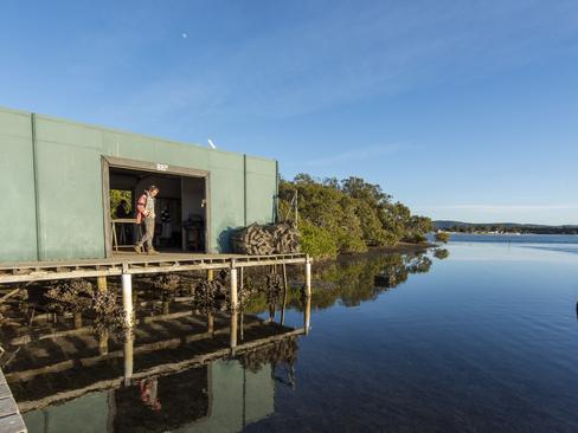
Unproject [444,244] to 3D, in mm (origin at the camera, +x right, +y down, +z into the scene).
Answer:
(34346, 6193, 80811)

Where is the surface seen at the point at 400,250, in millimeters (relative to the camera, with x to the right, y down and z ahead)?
(17230, 5247, 56148)

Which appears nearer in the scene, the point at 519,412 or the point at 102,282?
the point at 519,412

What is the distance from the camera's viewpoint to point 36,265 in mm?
8863

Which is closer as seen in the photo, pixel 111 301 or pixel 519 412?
pixel 519 412

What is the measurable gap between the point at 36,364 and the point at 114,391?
2.51 m

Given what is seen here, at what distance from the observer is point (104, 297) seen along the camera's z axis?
1160cm

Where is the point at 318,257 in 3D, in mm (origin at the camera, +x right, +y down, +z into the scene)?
(2598, 3749, 32770)

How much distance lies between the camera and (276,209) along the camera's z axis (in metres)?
16.9

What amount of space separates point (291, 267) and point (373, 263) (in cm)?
1102

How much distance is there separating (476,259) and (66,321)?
4191 cm

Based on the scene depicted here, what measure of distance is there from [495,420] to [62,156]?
40.7 feet

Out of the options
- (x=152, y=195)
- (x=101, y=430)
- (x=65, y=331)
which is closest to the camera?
(x=101, y=430)

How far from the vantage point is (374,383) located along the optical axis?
27.2 feet

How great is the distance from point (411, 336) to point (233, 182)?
8847mm

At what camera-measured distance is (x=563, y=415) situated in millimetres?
7147

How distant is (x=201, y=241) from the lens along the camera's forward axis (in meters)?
16.5

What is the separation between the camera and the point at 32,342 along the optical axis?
31.2 feet

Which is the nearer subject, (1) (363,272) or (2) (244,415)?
(2) (244,415)

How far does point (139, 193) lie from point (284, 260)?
29.0ft

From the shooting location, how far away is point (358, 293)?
19845mm

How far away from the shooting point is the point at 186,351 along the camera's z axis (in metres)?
9.55

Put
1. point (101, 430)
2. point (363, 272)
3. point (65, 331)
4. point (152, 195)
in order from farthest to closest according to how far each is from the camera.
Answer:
point (363, 272) → point (152, 195) → point (65, 331) → point (101, 430)
